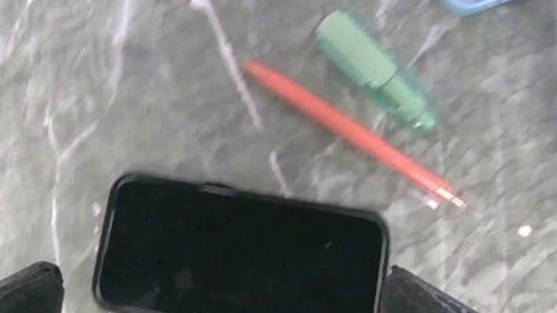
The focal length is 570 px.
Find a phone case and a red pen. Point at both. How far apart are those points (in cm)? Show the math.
Phone case: pixel (219, 188), depth ~ 30.4 cm
Red pen: pixel (281, 86), depth ~ 31.5 cm
Gap across the image ~ 6.6 cm
Depth gap = 31.5 - 30.4 = 1.1 cm
Total distance = sqrt(gap across the image**2 + depth gap**2) = sqrt(6.6**2 + 1.1**2) = 6.7 cm
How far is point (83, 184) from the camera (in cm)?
31.4
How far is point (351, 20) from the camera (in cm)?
31.8
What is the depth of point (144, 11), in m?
0.33
